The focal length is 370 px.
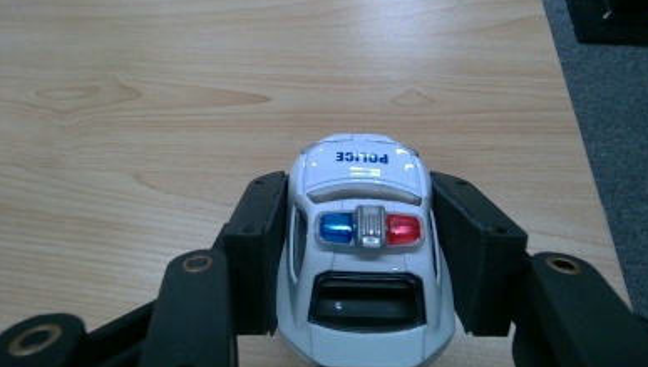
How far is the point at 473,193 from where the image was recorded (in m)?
0.085

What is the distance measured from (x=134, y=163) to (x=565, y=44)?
1.274 m

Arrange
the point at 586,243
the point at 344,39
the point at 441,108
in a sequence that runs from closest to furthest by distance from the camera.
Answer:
the point at 586,243 < the point at 441,108 < the point at 344,39

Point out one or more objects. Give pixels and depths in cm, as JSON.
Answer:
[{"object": "white toy police car", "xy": [360, 273], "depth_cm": 6.3}]

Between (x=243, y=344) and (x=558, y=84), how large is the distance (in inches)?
7.61

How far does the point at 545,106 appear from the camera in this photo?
0.587 feet

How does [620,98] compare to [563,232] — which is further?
[620,98]

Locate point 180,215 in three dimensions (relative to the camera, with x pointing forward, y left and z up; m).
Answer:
(0.162, 0.064, -0.014)

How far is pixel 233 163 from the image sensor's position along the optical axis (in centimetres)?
17.3

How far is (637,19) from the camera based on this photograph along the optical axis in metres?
1.068

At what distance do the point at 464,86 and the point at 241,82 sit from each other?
0.118 m

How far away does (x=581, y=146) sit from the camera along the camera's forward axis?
0.167 metres

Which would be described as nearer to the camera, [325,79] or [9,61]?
[325,79]

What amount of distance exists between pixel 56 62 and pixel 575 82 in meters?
1.183

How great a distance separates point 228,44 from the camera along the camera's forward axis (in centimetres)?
21.3

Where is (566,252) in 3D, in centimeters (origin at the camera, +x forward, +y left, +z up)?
(14.4, -9.7, -2.7)

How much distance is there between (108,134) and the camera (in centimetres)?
18.6

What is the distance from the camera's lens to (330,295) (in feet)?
0.212
